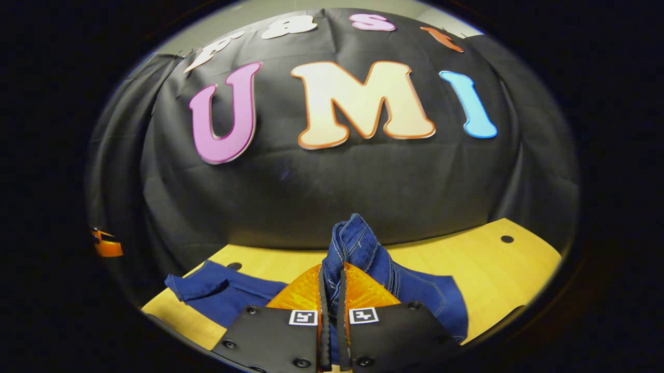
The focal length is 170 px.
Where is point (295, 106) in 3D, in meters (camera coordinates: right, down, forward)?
(-0.089, -0.231, 0.348)

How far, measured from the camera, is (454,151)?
1.182ft

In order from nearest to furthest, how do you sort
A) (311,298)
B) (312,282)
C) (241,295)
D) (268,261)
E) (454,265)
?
(311,298) < (312,282) < (241,295) < (454,265) < (268,261)

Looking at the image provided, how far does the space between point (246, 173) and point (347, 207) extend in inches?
10.95

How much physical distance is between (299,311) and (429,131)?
1.525 feet

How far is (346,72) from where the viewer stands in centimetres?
33.1

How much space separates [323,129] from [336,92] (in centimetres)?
11.7

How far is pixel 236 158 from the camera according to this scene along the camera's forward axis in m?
0.373

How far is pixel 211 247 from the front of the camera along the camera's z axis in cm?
49.6

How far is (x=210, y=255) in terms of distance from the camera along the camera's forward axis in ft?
1.611

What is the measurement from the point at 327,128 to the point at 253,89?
256 mm

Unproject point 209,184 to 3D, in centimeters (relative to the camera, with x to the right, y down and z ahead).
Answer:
(-36.9, -2.1, 39.5)

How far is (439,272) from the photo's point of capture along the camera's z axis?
0.294 meters

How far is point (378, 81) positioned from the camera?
1.100 ft

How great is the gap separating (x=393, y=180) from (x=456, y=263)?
0.314m

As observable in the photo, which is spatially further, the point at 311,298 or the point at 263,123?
the point at 263,123

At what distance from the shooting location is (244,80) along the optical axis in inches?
12.80

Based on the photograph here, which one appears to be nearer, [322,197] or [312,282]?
[312,282]

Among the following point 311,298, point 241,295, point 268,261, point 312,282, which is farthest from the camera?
point 268,261

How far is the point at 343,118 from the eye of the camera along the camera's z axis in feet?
1.158

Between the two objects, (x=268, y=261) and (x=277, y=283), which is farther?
(x=268, y=261)

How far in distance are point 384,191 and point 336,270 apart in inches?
12.18

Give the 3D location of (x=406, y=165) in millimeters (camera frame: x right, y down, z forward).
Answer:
(182, -70, 375)
